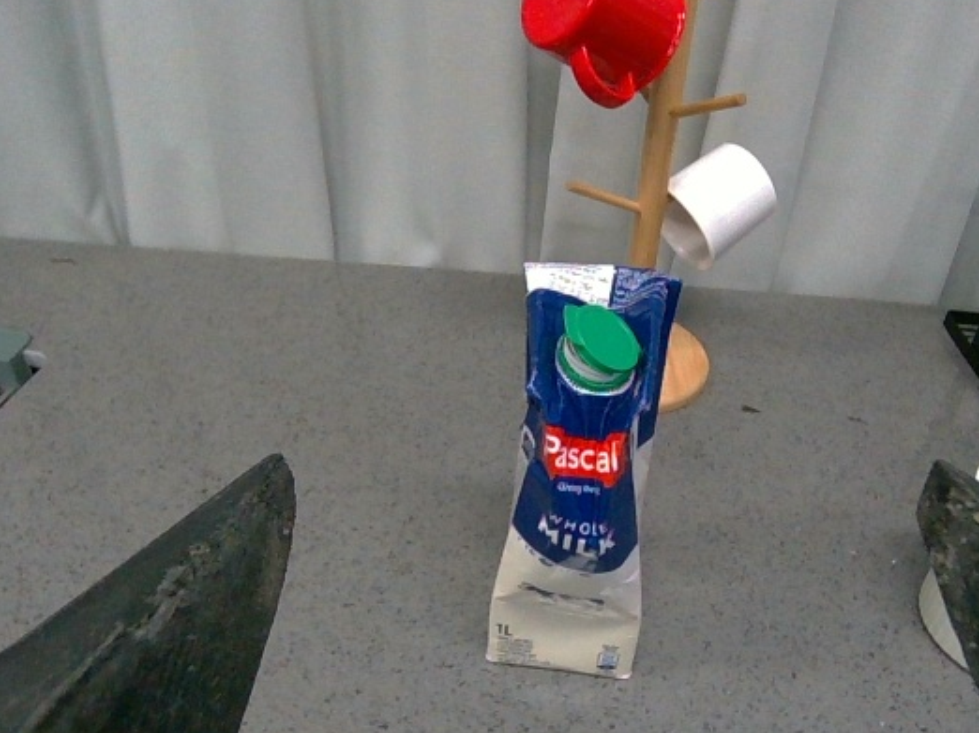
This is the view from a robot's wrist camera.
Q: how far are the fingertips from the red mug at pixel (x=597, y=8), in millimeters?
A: My estimate: 355 millimeters.
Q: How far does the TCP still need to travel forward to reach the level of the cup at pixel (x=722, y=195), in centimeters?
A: The cup at pixel (x=722, y=195): 41.7 centimeters.
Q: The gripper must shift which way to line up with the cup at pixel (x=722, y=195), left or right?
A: Should be right.
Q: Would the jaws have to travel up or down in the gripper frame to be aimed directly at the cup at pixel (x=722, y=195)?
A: The gripper should go down.
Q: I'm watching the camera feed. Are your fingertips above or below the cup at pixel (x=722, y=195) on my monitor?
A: The fingertips appear below the cup at pixel (x=722, y=195) in the picture.
